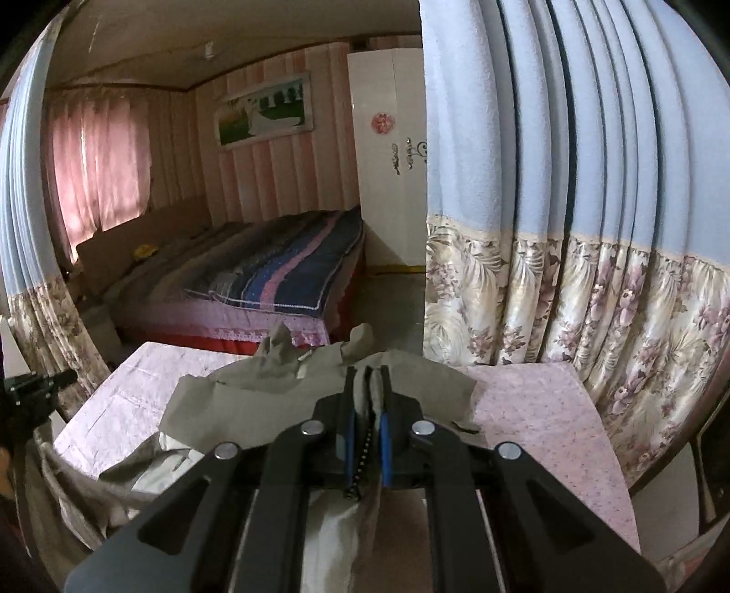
the spot at pixel (x=381, y=282) depth: 2.50 m.
deeper object, the spot at pixel (x=281, y=166) vs the spot at pixel (x=141, y=205): The spot at pixel (x=281, y=166).
the spot at pixel (x=348, y=155) range from camera: 2.72 m.
